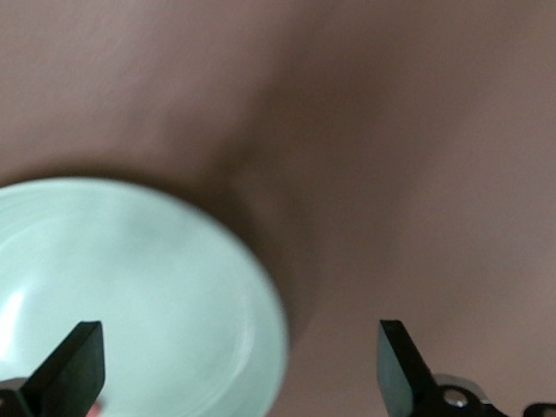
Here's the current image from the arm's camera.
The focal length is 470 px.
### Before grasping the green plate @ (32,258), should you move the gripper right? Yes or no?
no

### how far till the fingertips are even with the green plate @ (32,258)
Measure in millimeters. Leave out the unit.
67

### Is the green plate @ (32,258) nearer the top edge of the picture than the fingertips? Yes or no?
yes

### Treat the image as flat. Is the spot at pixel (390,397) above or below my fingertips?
below

